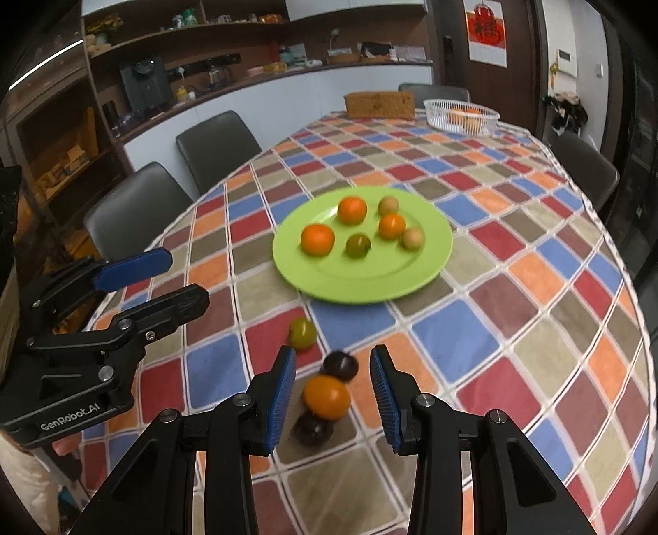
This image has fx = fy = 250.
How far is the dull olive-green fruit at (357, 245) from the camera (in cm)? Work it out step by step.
True size: about 2.9 cm
Edges: (346, 245), (371, 245)
Size in pixels = 371 - 346 = 25 px
Distance = focal length * true size / size in pixels = 250 * 2.9 / 25 = 29.0 cm
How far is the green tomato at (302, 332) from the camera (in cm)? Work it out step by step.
True size: about 2.9 cm
Edges: (302, 317), (302, 350)
Size in pixels = 350 - 317 = 33 px
Distance = focal length * true size / size in pixels = 250 * 2.9 / 33 = 22.0 cm
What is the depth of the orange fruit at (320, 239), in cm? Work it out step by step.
True size: about 3.9 cm
Edges: (300, 239), (334, 239)
Size in pixels = 334 - 300 = 34 px
Distance = focal length * true size / size in pixels = 250 * 3.9 / 34 = 28.7 cm
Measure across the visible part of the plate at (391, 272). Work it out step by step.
True size: about 21.7 cm
Edges: (272, 251), (452, 238)
Size in pixels = sqrt((452 - 272)^2 + (251 - 238)^2) = 180 px
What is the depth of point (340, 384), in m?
0.18
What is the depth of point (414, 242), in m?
0.28
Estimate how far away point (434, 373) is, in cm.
19.7
